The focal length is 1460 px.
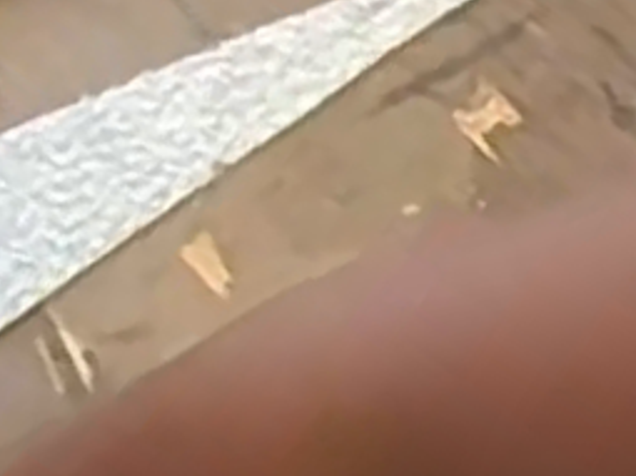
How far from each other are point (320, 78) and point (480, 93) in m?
0.065

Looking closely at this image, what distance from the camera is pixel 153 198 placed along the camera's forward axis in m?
0.552

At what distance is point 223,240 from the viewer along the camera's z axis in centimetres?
54.2

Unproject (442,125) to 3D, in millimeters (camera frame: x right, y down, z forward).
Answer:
(49, -44, 573)

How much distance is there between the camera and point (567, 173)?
55.7 centimetres

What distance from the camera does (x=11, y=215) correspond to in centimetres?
55.1

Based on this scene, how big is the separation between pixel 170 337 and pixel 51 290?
48mm

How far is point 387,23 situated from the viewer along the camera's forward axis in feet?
2.003

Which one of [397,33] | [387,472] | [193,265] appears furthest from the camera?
[397,33]

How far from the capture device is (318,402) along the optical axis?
0.243 m

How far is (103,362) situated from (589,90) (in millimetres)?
223

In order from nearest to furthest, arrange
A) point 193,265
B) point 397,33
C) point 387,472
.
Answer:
point 387,472
point 193,265
point 397,33

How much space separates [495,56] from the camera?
598mm

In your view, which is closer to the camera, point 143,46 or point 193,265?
point 193,265

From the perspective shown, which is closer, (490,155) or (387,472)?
(387,472)

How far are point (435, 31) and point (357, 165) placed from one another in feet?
0.256

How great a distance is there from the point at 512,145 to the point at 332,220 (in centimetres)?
8.0

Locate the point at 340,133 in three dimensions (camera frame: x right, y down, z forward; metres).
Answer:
(0.009, -0.041, 0.573)

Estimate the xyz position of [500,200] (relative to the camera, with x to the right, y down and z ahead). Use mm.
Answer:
(69, -14, 550)

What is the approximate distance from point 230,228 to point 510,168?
0.110 m

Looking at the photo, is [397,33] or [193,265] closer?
[193,265]

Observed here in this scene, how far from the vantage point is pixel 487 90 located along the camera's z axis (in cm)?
58.6

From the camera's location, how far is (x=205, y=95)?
1.922 feet
